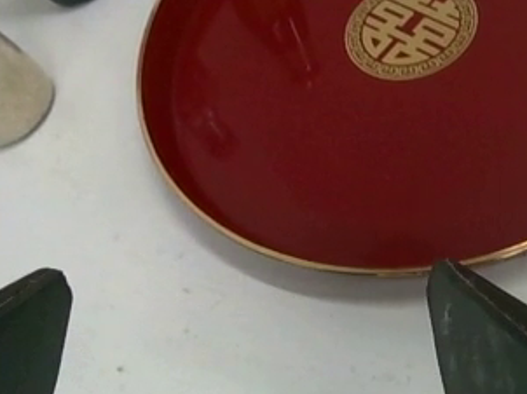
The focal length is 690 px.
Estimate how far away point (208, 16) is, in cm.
42.3
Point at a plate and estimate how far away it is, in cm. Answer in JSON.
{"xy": [470, 20], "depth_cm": 35.3}
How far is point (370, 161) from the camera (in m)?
0.332
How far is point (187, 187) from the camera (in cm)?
34.5
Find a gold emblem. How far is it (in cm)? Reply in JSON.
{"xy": [416, 23], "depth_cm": 36.4}
